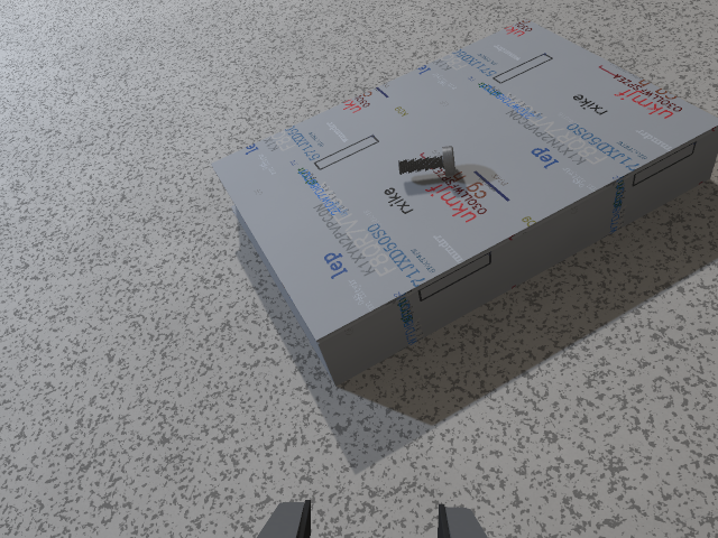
To aim the TCP right at the bolt at pixel [431, 163], is that up or down in the image? -> Up
my fingertips and the book at pixel [472, 229], less than 70 millimetres apart? -> No
Could you work out the full three-part move from my fingertips to the point at [163, 523]? [mm] -> Left: 69 millimetres / down: 65 millimetres / forward: 86 millimetres
